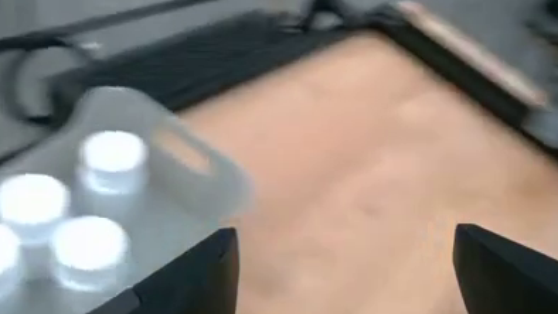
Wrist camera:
**Where does the bottle located at (31, 198) sit, left or right, with respect to the gripper? Return JSON.**
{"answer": "left"}

**does the round white cap located at (114, 149) fall within 10 cm of gripper tips
Return JSON.**
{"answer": false}

**How far does the hand need to go straight ahead to be even with the bottle located at (31, 198) (cm)? Return JSON.**
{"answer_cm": 14.0}

